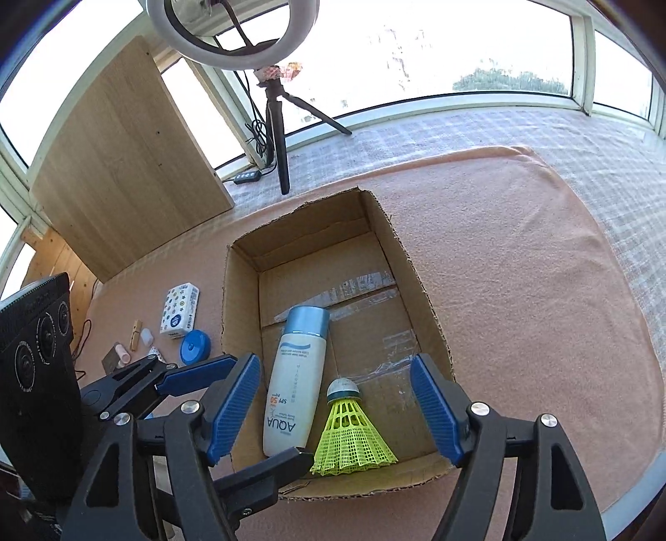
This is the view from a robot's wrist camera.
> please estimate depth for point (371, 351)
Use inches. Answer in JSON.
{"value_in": 9.0}
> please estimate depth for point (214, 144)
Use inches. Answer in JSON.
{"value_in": 18.7}
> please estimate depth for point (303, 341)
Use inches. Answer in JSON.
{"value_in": 8.7}
